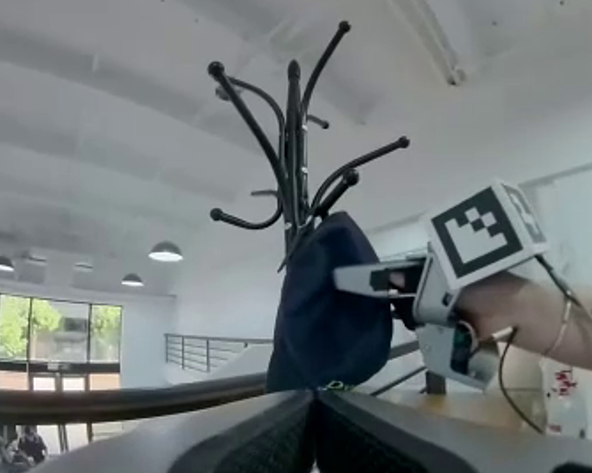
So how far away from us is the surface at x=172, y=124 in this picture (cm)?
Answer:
316.9 cm
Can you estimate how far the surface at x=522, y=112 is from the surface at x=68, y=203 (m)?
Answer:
6.910 m
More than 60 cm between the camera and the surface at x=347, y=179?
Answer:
no
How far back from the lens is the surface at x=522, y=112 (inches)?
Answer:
79.8 in
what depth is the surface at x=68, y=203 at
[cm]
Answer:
422.9 cm
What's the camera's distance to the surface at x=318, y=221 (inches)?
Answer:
16.2 in
